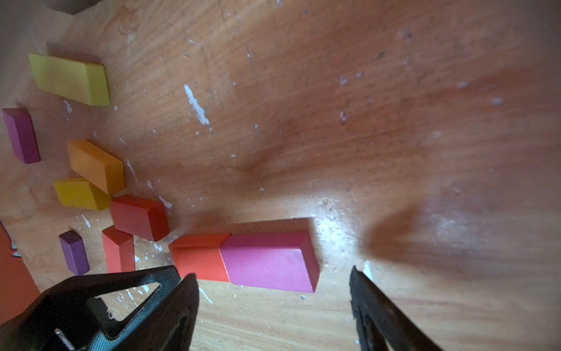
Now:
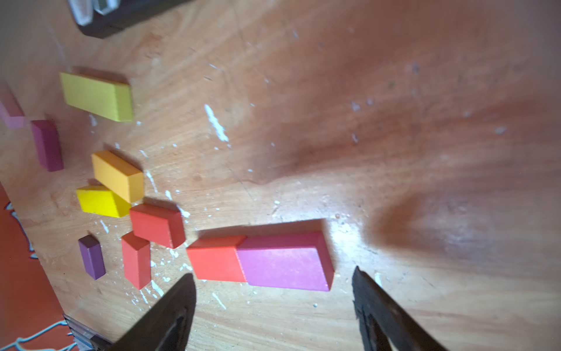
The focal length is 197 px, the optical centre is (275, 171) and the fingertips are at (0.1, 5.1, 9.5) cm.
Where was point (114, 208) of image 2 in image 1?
[93, 200]
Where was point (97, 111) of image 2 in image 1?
[70, 95]
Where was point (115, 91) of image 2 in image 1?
[86, 71]
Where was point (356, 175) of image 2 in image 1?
[344, 157]
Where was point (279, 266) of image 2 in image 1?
[263, 266]
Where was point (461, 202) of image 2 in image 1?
[455, 182]
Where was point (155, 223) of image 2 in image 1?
[135, 215]
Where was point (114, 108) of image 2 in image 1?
[87, 91]
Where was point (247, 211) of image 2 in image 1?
[231, 200]
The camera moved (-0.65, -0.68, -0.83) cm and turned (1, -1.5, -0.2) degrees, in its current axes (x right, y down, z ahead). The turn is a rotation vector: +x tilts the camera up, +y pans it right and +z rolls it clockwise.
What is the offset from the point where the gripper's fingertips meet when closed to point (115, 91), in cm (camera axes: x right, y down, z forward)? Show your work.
Same point in image 1: (86, 71)
Lens distortion: small
Without the rotation = (86, 71) rotated by (-1, 1.5, 0.2) degrees = (98, 77)
Parallax in x = 98 - 115 = -17 px
Pixels from centre = 98 - 275 = -177 px
Depth = (focal length * move right - pixels from centre * move ahead) / parallax = (197 * (-0.65) - (-177) * (-0.83)) / (-17) = (-128.05 - 146.91) / (-17) = -274.96 / (-17) = 16.2 cm
Right of the camera ≈ -13.2 cm
Down from the camera ≈ -6.2 cm
Offset = (right, down, depth) - fingertips = (-13.2, -6.2, 16.2) - (0.1, 5.1, 9.5) = (-13.3, -11.3, 6.7) cm
Between the fingers? no
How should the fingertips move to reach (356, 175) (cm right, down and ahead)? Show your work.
Same point in image 1: (344, 157)
Lens distortion: small
Without the rotation = (344, 157) rotated by (-1, 1.5, 0.2) degrees = (350, 161)
Parallax in y = 161 - 175 = -14 px
Pixels from centre = 161 - 171 = -10 px
Depth = (focal length * move down - pixels from centre * move ahead) / parallax = (197 * (-0.68) - (-10) * (-0.83)) / (-14) = (-133.96 - 8.3) / (-14) = -142.26 / (-14) = 10.2 cm
Right of the camera = (x - centre x) * depth / focal length = (356 - 275) * 10.2 / 197 = 4.2 cm
Down from the camera = (y - centre y) * depth / focal length = (175 - 171) * 10.2 / 197 = 0.2 cm
Offset = (right, down, depth) - fingertips = (4.2, 0.2, 10.2) - (0.1, 5.1, 9.5) = (4.1, -4.9, 0.7) cm
Between the fingers? no
